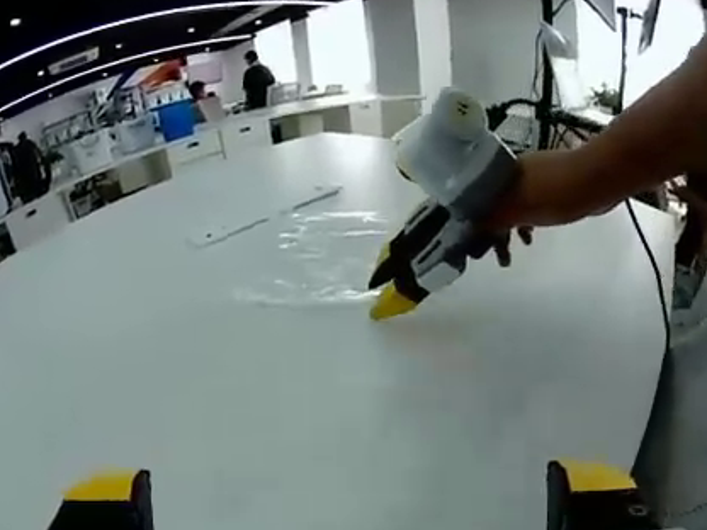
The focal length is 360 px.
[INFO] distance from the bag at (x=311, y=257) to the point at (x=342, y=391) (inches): 9.2
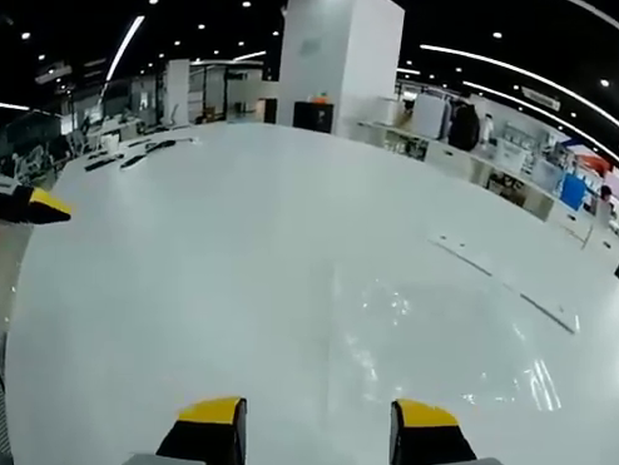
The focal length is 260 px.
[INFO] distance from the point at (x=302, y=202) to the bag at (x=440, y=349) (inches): 13.2
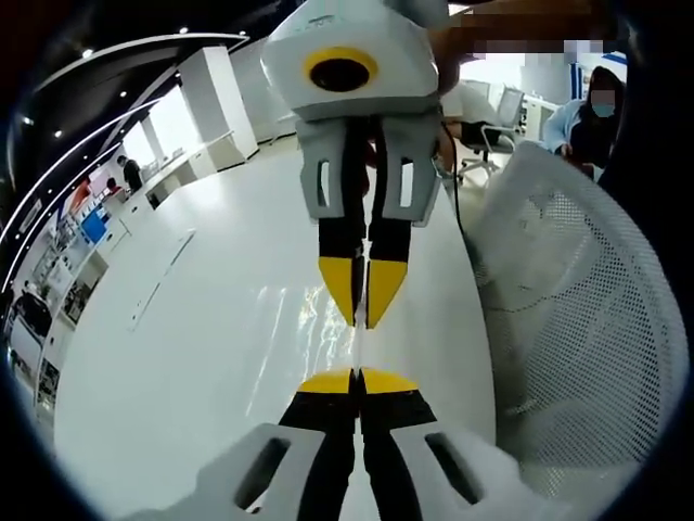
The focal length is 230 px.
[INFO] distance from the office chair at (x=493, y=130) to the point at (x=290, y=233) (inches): 77.6
